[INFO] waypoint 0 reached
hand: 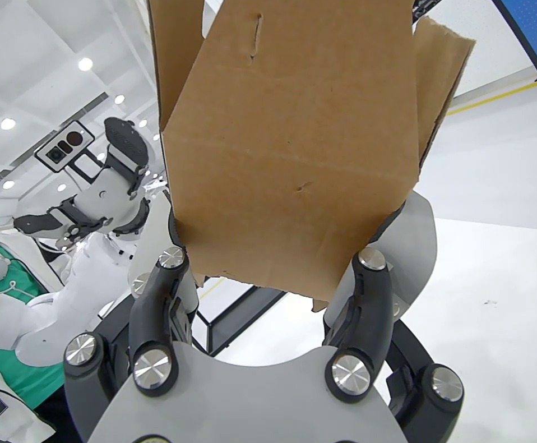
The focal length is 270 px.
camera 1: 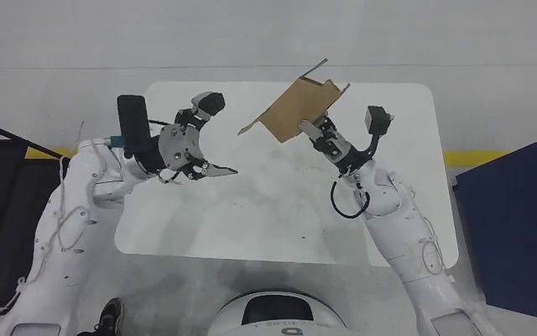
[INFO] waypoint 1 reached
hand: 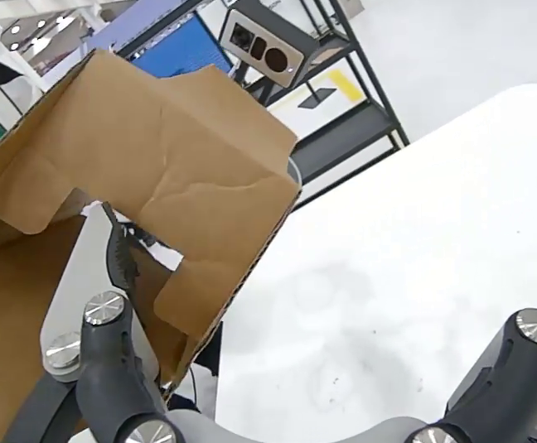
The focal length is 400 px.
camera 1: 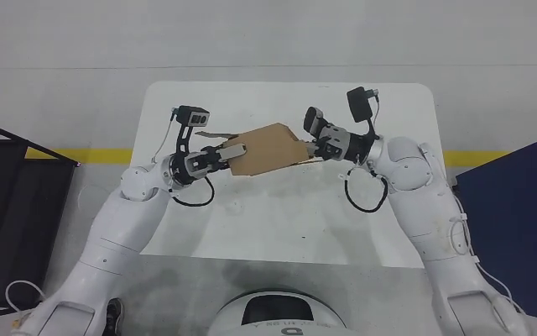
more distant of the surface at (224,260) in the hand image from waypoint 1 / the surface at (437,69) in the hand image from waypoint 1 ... the surface at (437,69) in the hand image from waypoint 1
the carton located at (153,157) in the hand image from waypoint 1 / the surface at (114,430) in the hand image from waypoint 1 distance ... 11.1 centimeters
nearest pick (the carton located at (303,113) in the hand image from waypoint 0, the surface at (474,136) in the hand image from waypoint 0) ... the carton located at (303,113) in the hand image from waypoint 0
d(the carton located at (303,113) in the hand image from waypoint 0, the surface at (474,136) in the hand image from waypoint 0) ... 259.3 centimeters
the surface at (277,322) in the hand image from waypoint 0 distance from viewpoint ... 65.8 centimeters
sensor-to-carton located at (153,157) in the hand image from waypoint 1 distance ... 16.2 centimeters
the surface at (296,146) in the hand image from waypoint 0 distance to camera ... 8.5 centimeters
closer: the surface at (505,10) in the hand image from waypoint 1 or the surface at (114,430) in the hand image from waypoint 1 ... the surface at (114,430) in the hand image from waypoint 1
